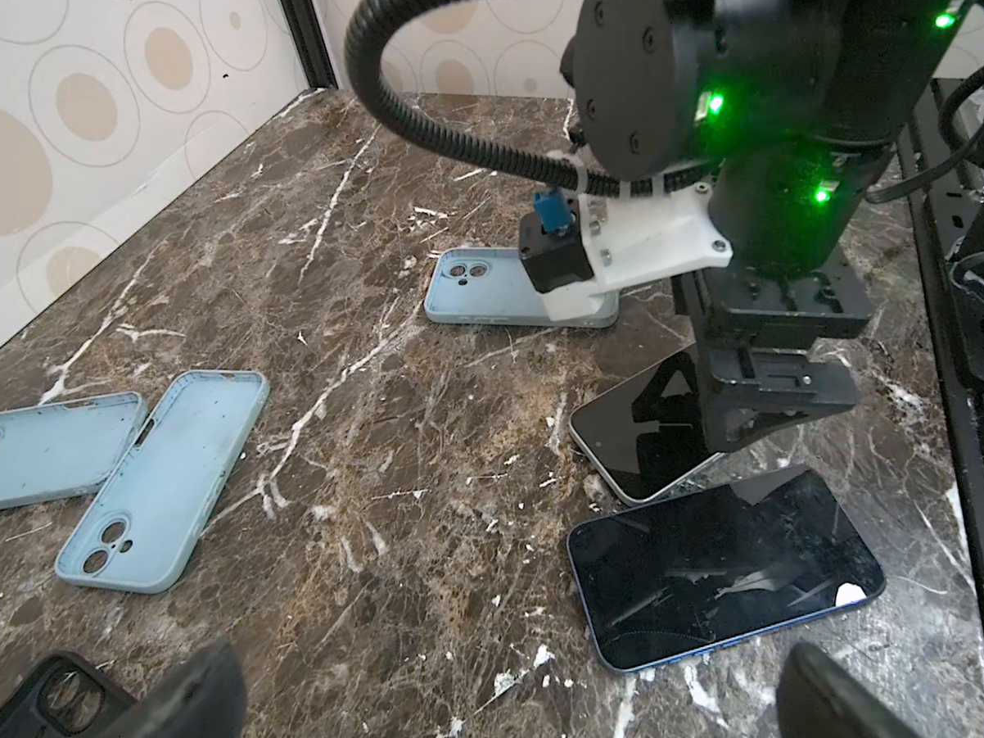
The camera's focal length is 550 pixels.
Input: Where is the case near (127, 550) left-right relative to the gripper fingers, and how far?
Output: 22.6 cm left
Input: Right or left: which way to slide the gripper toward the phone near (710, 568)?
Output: Right
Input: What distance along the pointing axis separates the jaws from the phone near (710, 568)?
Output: 14.0 cm
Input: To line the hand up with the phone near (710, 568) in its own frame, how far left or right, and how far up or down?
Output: 10.3 cm right, then 12.4 cm down
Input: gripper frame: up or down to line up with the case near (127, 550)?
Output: Down
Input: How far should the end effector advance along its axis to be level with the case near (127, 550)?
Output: 18.8 cm
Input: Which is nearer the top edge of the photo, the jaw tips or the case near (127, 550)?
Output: The case near (127, 550)
